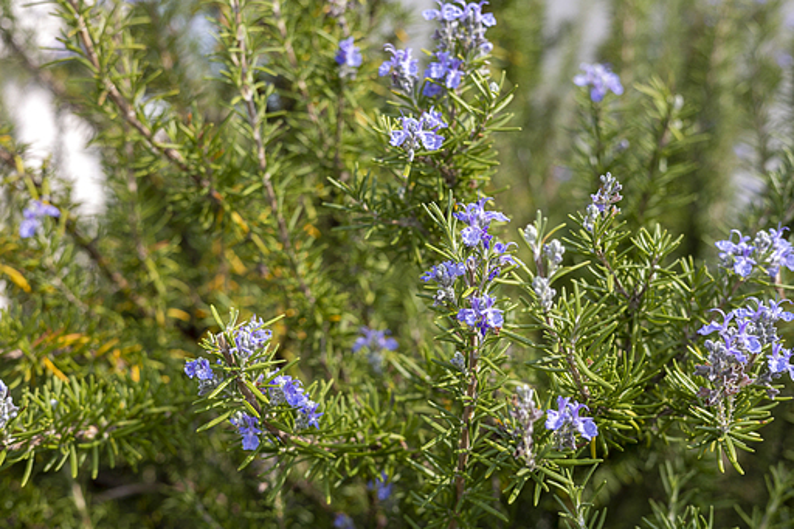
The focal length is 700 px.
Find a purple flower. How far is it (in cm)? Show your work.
Position in the image: (419, 134)
Edges: (390, 143), (445, 124)
Size in the image = √((445 - 390)² + (143 - 124)²) = 58 px
Real size ≈ 2.4 cm
Distance from the camera = focal length × real size / size in the image = 700 × 2.4 / 58 = 29.0 cm
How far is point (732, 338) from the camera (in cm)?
25.9
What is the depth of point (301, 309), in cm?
39.7
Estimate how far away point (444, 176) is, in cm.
32.2
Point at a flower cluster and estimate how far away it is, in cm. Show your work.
Position in the image: (524, 424)
Edges: (524, 385), (529, 467)
Size in the image = √((529 - 524)² + (467 - 385)²) = 82 px
Real size ≈ 3.0 cm
Distance from the camera = focal length × real size / size in the image = 700 × 3.0 / 82 = 25.6 cm
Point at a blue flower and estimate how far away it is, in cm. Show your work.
Position in the image: (478, 222)
Edges: (467, 245), (489, 199)
Size in the image = √((489 - 467)² + (245 - 199)²) = 51 px
Real size ≈ 2.0 cm
Distance from the camera = focal length × real size / size in the image = 700 × 2.0 / 51 = 27.5 cm
